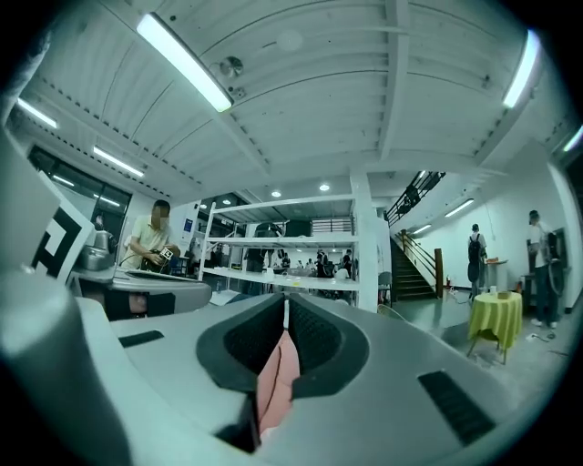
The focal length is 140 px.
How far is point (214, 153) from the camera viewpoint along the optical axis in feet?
6.611

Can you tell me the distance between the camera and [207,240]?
1.737 m

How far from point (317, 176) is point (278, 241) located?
1383 mm

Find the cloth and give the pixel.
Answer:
[276,383]

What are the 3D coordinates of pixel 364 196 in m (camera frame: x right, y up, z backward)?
(0.980, 0.432, -1.635)

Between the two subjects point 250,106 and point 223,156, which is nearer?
point 250,106

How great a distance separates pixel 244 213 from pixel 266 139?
1126mm

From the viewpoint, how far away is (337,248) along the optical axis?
177.3 cm

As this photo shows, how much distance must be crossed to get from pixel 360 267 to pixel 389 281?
5.690 feet

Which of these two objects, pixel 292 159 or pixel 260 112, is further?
pixel 292 159

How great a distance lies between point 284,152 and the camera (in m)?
2.029

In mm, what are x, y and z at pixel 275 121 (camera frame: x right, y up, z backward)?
(-179, 1375, -1482)

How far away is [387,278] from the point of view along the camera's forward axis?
2.371 m

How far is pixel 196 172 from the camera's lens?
2512 millimetres

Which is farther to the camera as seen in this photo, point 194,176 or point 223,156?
point 194,176

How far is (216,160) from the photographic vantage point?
7.247ft

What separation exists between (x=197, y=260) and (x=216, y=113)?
4.867m

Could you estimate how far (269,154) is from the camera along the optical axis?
207.4 cm
